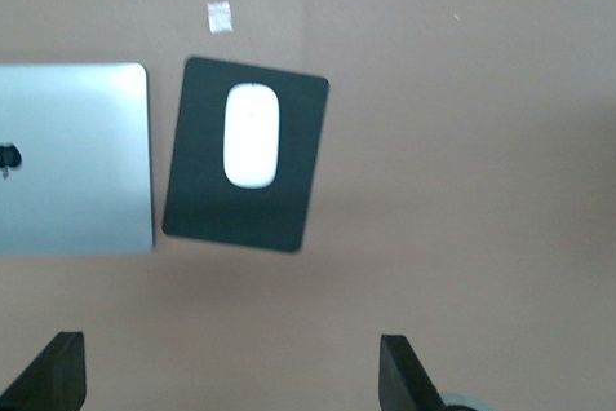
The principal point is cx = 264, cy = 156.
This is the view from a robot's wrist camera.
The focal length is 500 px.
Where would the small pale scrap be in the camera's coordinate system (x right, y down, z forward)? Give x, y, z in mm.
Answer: (-50, -161, 547)
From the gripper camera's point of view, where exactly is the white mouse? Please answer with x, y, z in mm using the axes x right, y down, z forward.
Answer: (-13, -46, 562)
